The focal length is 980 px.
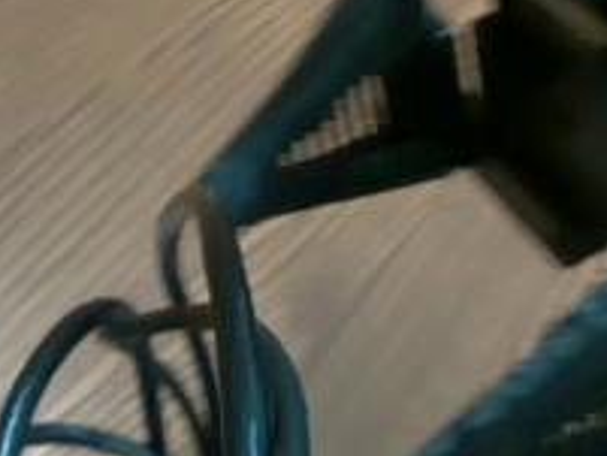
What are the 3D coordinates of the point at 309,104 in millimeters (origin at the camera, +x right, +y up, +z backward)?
(1, 30, -243)

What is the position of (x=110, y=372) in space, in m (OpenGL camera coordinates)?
(-0.094, -0.070, -0.471)

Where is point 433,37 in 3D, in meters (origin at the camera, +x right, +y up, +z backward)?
(0.032, 0.047, -0.249)

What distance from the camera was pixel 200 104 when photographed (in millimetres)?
598

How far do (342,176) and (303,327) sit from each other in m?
0.28

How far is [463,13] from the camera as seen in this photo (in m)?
0.76

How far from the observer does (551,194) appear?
243 millimetres

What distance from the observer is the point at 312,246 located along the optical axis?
568 mm

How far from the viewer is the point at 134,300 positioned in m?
0.50

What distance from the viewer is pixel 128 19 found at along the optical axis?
0.61m

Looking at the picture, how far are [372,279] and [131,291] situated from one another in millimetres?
145

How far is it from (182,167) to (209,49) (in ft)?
0.33

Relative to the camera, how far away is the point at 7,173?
1.691ft

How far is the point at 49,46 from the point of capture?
579mm

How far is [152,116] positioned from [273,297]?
0.13 m

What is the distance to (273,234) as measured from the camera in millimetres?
560
